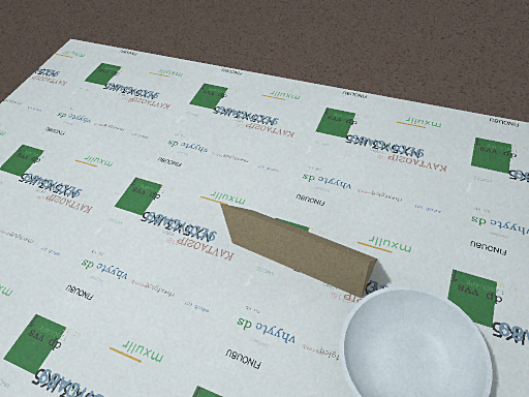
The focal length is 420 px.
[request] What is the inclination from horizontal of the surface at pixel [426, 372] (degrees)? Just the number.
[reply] 0
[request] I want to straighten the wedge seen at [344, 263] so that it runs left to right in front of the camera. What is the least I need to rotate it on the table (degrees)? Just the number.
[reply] 28
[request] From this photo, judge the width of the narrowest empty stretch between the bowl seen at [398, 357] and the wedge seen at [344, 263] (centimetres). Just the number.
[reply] 0.9
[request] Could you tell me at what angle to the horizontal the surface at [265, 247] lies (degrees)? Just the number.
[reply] 90
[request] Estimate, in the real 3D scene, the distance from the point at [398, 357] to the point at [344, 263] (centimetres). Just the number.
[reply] 7.6
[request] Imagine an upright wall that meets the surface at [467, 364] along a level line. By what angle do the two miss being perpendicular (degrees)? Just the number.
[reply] 53
